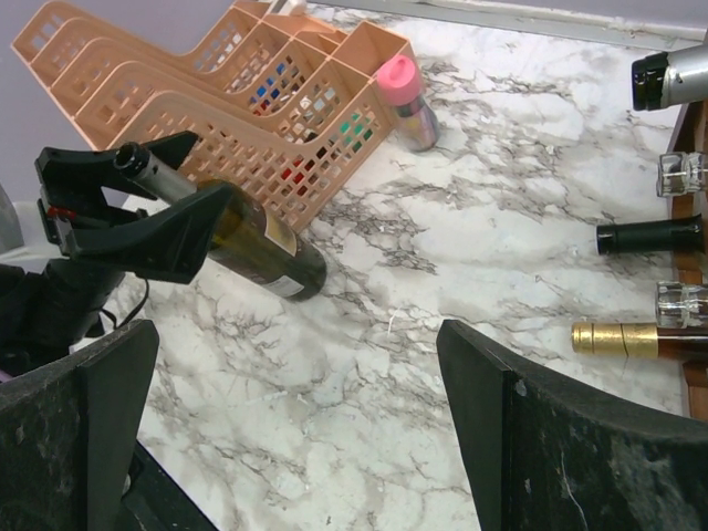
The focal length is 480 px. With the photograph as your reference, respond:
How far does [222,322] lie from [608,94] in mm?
531

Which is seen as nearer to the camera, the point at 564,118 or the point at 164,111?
the point at 164,111

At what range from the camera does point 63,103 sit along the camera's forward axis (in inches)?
18.07

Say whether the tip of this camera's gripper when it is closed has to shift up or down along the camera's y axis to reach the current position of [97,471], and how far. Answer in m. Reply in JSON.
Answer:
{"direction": "down", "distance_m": 0.027}

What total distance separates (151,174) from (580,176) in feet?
1.403

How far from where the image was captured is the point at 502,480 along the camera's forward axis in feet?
0.336

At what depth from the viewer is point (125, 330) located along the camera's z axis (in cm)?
12.5

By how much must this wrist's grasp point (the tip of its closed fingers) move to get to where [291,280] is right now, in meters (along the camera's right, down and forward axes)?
(-0.053, -0.003, 0.384)

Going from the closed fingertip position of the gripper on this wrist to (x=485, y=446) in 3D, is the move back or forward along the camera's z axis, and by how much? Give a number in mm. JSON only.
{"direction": "back", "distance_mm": 35}

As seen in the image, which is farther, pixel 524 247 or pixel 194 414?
pixel 194 414

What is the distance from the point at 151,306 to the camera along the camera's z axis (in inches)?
27.09

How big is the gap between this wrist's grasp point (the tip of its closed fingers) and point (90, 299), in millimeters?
285

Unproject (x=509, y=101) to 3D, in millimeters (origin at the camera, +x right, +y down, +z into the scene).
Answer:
(184, -196, 587)

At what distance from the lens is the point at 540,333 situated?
0.483 meters

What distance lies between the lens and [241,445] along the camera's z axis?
1.829ft

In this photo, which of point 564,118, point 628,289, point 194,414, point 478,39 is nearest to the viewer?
point 628,289

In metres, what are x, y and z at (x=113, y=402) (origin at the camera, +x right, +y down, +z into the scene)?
(-0.058, 0.033, 0.111)

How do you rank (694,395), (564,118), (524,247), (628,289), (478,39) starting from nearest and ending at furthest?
(694,395) < (628,289) < (524,247) < (564,118) < (478,39)

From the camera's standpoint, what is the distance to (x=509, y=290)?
1.670 feet

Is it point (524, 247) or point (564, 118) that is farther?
point (564, 118)

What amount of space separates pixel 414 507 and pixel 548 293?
0.247 metres

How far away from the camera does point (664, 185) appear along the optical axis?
0.352 metres

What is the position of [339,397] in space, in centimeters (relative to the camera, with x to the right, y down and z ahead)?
(-1.8, 14.7, 53.5)

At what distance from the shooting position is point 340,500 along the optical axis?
49.5 cm

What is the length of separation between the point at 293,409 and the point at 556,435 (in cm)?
49.9

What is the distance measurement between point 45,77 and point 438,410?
0.553m

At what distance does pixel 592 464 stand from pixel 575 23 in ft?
2.144
